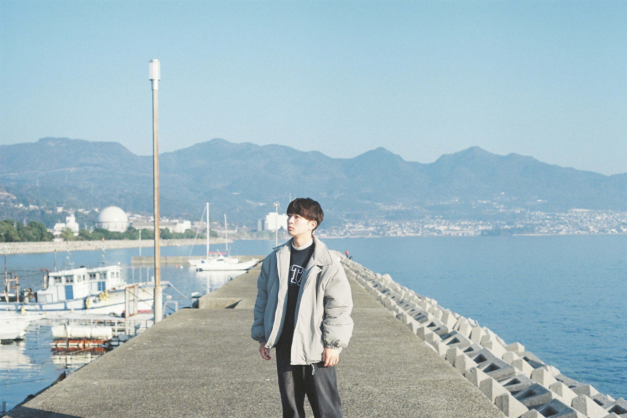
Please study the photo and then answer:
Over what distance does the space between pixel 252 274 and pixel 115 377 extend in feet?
49.8

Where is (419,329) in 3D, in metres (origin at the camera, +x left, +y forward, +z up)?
(-1.48, 9.45, -1.68)

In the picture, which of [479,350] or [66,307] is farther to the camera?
[66,307]

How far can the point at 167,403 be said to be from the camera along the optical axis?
5422 mm

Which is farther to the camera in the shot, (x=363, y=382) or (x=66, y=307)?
(x=66, y=307)

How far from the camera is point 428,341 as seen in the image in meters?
8.89

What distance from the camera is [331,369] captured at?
145 inches

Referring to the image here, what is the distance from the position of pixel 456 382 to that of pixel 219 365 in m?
2.38

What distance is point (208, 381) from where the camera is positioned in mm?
6137

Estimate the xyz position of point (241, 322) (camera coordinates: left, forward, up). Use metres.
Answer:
(1.05, 9.85, -1.66)

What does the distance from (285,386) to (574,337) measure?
24015mm

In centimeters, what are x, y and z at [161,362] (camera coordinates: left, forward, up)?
(158, 700, -159)

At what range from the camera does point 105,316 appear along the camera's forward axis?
20891mm

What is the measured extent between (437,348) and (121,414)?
14.8 feet

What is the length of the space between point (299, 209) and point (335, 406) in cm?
110

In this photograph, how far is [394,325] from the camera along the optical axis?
9.63 m

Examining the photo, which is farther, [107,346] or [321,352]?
[107,346]

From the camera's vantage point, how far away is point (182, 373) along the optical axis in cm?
643

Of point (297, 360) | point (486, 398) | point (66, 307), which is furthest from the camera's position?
point (66, 307)

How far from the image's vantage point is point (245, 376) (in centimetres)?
635

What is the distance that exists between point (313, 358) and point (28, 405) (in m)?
2.98

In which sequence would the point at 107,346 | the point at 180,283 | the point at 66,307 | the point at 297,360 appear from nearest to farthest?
the point at 297,360, the point at 107,346, the point at 66,307, the point at 180,283

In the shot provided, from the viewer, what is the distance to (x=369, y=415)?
16.5 ft
